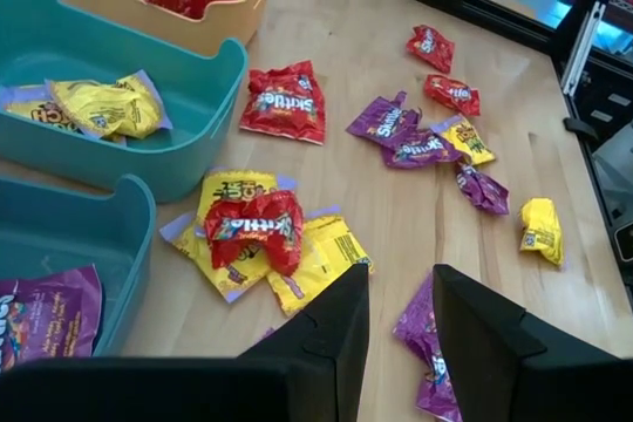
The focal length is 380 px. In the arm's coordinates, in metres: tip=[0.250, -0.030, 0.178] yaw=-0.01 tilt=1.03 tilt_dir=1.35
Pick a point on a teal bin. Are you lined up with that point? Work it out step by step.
Teal bin: pixel (60, 45)
Spot straight below the gripper: (298, 403)
Error right in the picture ≈ -0.244 m
Error up in the picture ≈ 0.264 m
Picture right, in the arm's axes = (cos(yaw), sin(yaw)) = (cos(-0.01), sin(-0.01)) = (1.000, -0.010)
Picture up, in the arm's axes = (-sin(yaw), cos(yaw)) = (0.010, 1.000)
Move = error right × picture right + error up × picture up = -0.244 × (1.000, -0.010) + 0.264 × (0.010, 1.000) = (-0.241, 0.266) m
Target = tip + move = (0.250, -0.030) + (-0.241, 0.266) = (0.009, 0.236) m
Length of the move = √((-0.241)² + 0.266²) = 0.359 m
Lined up (within 0.02 m)? 0.359 ≥ 0.02, so no
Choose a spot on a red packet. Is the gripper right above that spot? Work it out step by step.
Red packet: pixel (284, 111)
Spot straight below the gripper: (298, 403)
Error right in the picture ≈ -0.048 m
Error up in the picture ≈ 0.253 m
Picture right, in the arm's axes = (cos(yaw), sin(yaw)) = (cos(-0.01), sin(-0.01)) = (1.000, -0.010)
Picture up, in the arm's axes = (-sin(yaw), cos(yaw)) = (0.010, 1.000)
Move = error right × picture right + error up × picture up = -0.048 × (1.000, -0.010) + 0.253 × (0.010, 1.000) = (-0.045, 0.253) m
Target = tip + move = (0.250, -0.030) + (-0.045, 0.253) = (0.205, 0.223) m
Length of the move = √((-0.045)² + 0.253²) = 0.257 m
Lined up (within 0.02 m)? 0.257 ≥ 0.02, so no
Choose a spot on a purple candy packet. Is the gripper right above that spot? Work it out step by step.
Purple candy packet: pixel (47, 306)
Spot straight below the gripper: (298, 403)
Error right in the picture ≈ -0.157 m
Error up in the picture ≈ 0.040 m
Picture right, in the arm's axes = (cos(yaw), sin(yaw)) = (cos(-0.01), sin(-0.01)) = (1.000, -0.010)
Picture up, in the arm's axes = (-sin(yaw), cos(yaw)) = (0.010, 1.000)
Move = error right × picture right + error up × picture up = -0.157 × (1.000, -0.010) + 0.040 × (0.010, 1.000) = (-0.157, 0.042) m
Target = tip + move = (0.250, -0.030) + (-0.157, 0.042) = (0.093, 0.012) m
Length of the move = √((-0.157)² + 0.042²) = 0.163 m
Lined up (within 0.02 m)? 0.163 ≥ 0.02, so no
